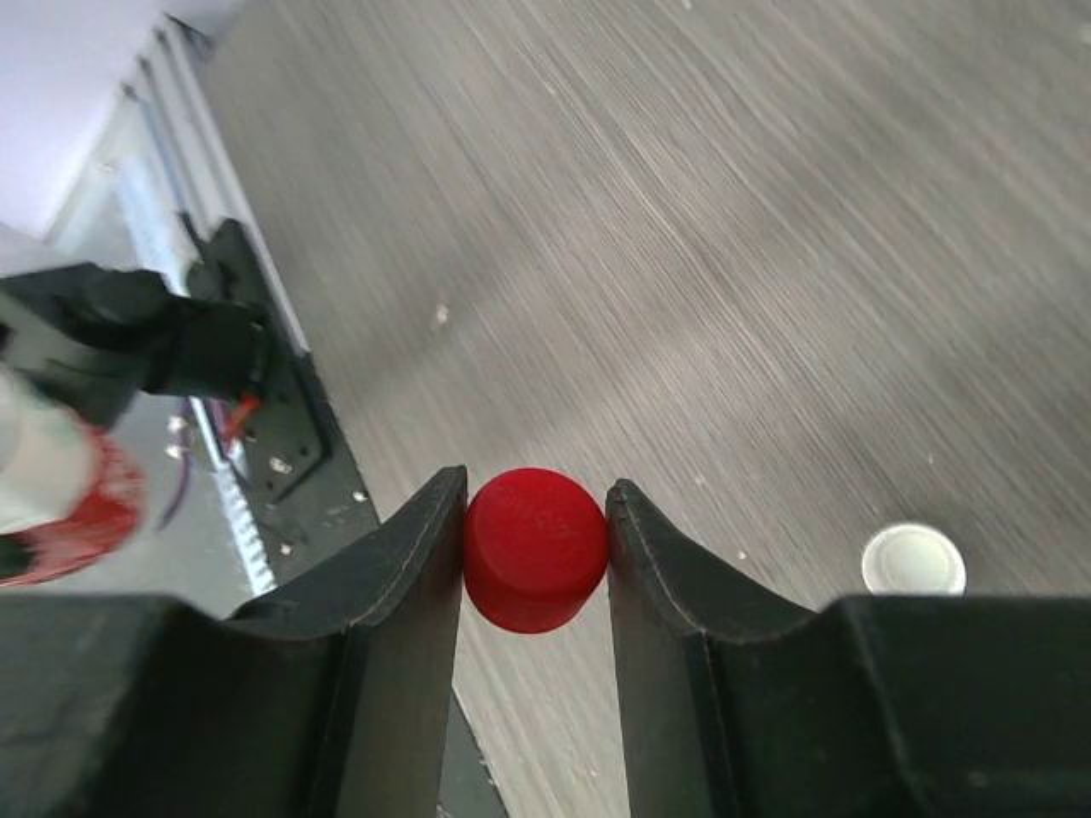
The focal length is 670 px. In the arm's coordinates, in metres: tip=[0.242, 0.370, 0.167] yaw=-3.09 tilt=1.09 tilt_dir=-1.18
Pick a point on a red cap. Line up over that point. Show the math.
Red cap: at (536, 529)
Spot straight below the gripper: (535, 488)
Error right in the image ~ 0.011 m
Error up in the image ~ -0.008 m
Image right, in the arm's axes = (cos(yaw), sin(yaw)) = (cos(-3.09), sin(-3.09)) = (-0.999, -0.052)
Image up, in the arm's axes = (-sin(yaw), cos(yaw)) = (0.052, -0.999)
Move = error right * image right + error up * image up = 0.011 * (-0.999, -0.052) + (-0.008) * (0.052, -0.999) = (-0.011, 0.007) m
New position = tip + move = (0.242, 0.370) + (-0.011, 0.007) = (0.231, 0.377) m
Distance to move = sqrt((-0.011)**2 + 0.007**2) = 0.013 m
Already lined up (within 0.02 m)? 0.013 < 0.02, so yes
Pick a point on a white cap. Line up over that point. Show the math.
White cap: at (911, 558)
Spot straight below the gripper: (535, 488)
Error right in the image ~ 0.064 m
Error up in the image ~ -0.023 m
Image right, in the arm's axes = (cos(yaw), sin(yaw)) = (cos(-3.09), sin(-3.09)) = (-0.999, -0.052)
Image up, in the arm's axes = (-sin(yaw), cos(yaw)) = (0.052, -0.999)
Move = error right * image right + error up * image up = 0.064 * (-0.999, -0.052) + (-0.023) * (0.052, -0.999) = (-0.065, 0.020) m
New position = tip + move = (0.242, 0.370) + (-0.065, 0.020) = (0.177, 0.390) m
Distance to move = sqrt((-0.065)**2 + 0.020**2) = 0.068 m
Already lined up (within 0.02 m)? 0.068 >= 0.02, so no
